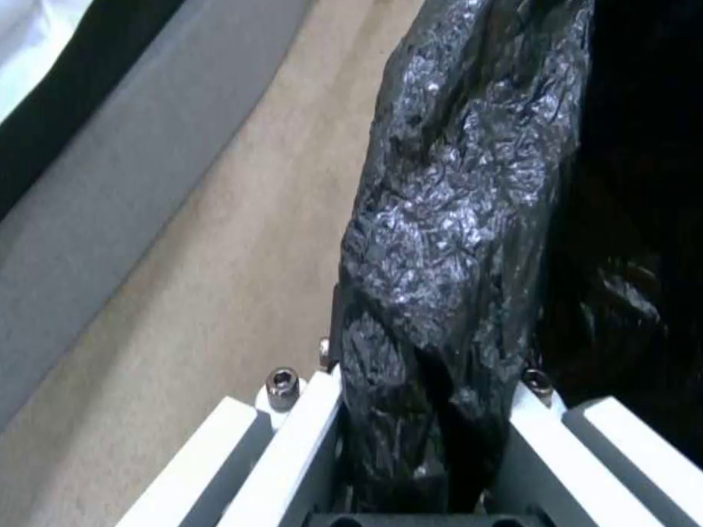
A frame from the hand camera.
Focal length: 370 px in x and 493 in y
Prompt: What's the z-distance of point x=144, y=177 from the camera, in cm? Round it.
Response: The depth is 54 centimeters.

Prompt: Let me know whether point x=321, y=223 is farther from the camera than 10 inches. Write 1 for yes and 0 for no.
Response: 1

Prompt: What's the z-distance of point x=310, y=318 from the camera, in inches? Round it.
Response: It's about 21 inches away.

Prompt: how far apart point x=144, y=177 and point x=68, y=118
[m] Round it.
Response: The distance is about 0.13 meters.

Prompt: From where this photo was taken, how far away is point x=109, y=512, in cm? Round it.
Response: The camera is 44 centimeters from point x=109, y=512.

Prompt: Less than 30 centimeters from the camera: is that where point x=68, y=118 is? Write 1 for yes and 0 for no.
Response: 0

